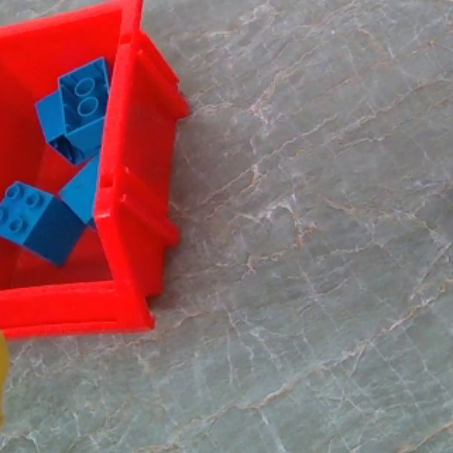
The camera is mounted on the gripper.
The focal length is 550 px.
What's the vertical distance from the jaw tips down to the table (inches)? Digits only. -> 7.2
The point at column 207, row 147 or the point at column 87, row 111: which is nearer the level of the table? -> point at column 207, row 147
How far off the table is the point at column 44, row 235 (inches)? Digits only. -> 1.2
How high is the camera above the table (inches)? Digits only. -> 11.0
